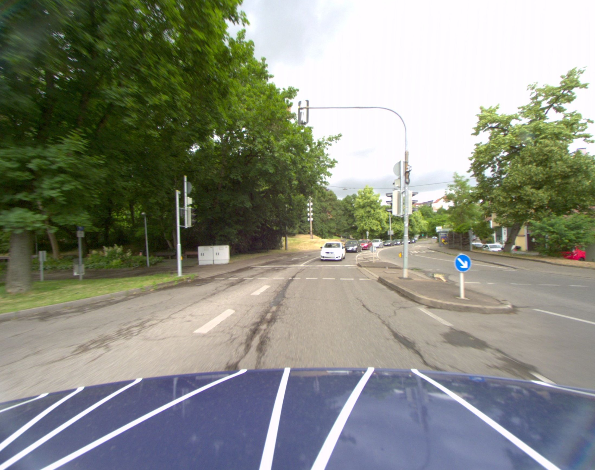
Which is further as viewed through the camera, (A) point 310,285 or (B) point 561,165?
(B) point 561,165

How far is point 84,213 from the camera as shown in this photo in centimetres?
924

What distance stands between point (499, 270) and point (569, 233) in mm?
4463

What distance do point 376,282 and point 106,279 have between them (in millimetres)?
14354

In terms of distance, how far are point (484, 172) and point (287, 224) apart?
18845 millimetres

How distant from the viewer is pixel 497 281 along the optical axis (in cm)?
977

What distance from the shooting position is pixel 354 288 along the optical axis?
8606mm

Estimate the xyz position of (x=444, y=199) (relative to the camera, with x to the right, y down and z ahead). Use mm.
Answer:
(16600, -3955, 29023)

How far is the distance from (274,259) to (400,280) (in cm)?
1277

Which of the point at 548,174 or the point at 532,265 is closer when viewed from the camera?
the point at 532,265

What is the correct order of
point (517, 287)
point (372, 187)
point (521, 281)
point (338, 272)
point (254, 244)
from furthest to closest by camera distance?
point (372, 187) > point (254, 244) > point (338, 272) > point (521, 281) > point (517, 287)

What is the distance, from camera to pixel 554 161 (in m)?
15.0

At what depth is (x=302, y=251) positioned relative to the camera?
32.6 meters

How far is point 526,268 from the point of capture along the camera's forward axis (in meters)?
12.7

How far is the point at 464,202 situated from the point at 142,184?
29.9 metres

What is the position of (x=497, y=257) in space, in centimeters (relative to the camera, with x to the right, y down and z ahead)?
(1408, 165, 1812)

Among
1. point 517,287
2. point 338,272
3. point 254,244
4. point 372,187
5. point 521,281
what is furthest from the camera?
point 372,187

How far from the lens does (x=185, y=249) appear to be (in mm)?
33935

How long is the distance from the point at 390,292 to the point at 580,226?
42.2 feet

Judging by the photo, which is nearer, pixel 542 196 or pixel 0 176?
pixel 0 176

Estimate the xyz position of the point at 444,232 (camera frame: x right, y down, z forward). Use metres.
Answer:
(22.25, -0.37, 38.80)

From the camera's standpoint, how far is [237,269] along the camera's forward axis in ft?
50.9

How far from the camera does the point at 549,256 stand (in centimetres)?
1467
